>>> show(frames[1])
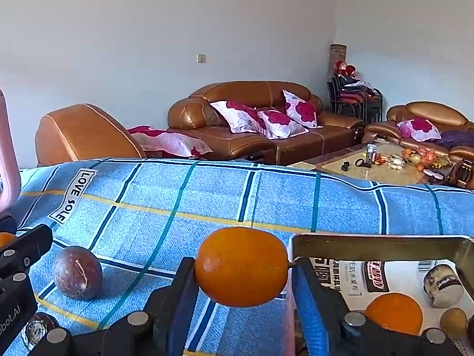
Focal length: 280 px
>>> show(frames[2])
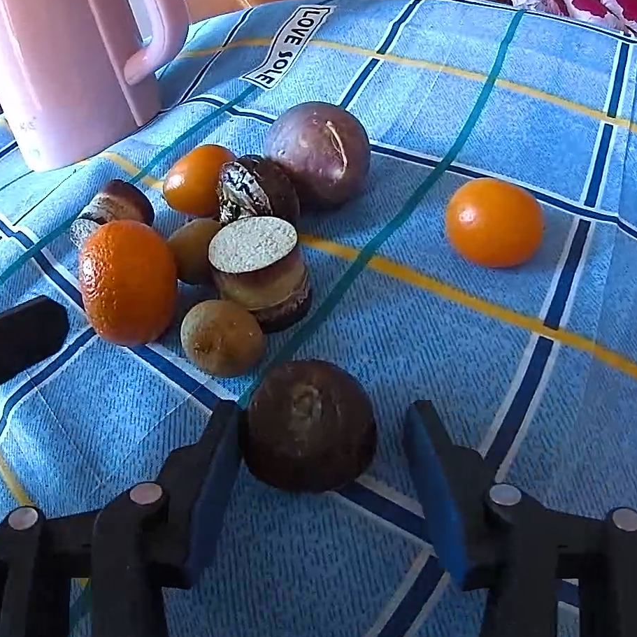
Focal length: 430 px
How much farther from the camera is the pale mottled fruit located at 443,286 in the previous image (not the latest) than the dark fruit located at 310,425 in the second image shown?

0.081 metres.

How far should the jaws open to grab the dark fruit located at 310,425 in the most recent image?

0.034 metres.

